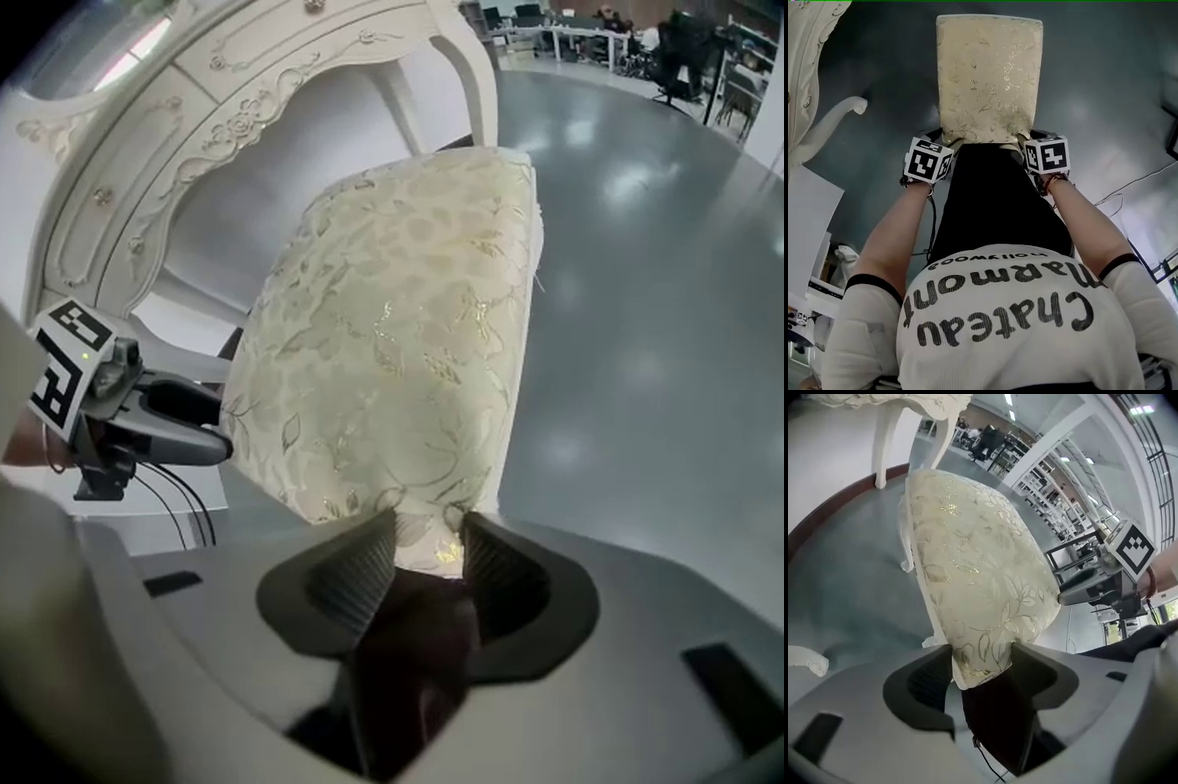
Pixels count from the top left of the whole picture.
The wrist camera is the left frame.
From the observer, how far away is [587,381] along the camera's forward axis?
40.2cm

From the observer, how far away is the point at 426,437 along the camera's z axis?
11.0 centimetres

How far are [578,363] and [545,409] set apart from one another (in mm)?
133

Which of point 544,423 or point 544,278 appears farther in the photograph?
point 544,278

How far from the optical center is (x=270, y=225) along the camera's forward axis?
2.261 ft

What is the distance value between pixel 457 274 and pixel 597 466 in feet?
1.629

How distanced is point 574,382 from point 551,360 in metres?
0.074

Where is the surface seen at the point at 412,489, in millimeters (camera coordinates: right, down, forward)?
(9, 48, 108)

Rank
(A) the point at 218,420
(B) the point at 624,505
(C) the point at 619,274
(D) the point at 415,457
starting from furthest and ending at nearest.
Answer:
(C) the point at 619,274, (B) the point at 624,505, (A) the point at 218,420, (D) the point at 415,457

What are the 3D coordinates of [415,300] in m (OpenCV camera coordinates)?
(0.012, -0.050, 0.122)

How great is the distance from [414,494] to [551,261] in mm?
704

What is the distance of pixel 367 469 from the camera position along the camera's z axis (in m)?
0.118

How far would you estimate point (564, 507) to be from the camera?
371mm

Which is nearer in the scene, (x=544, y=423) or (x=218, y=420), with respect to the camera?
(x=218, y=420)

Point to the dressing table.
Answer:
(242,93)

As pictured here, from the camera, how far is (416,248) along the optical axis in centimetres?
12.8

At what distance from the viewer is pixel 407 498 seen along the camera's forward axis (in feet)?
0.354

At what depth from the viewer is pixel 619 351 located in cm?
36.4
